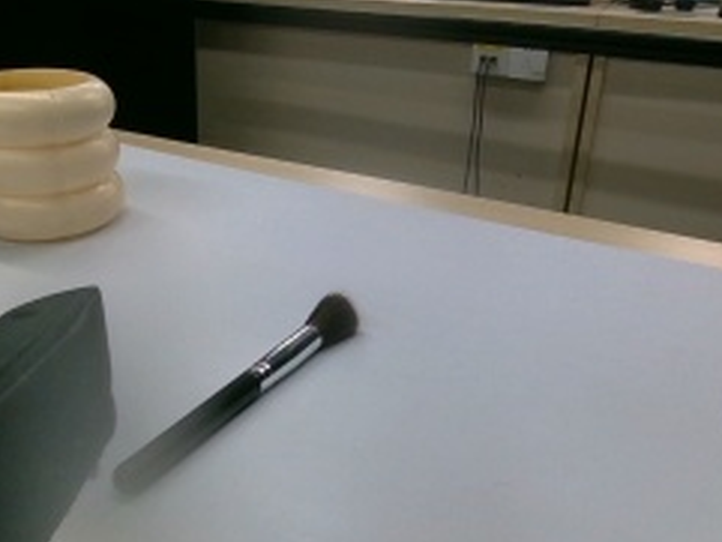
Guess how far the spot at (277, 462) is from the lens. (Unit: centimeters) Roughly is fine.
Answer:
26
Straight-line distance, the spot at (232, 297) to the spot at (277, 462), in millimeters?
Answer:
137
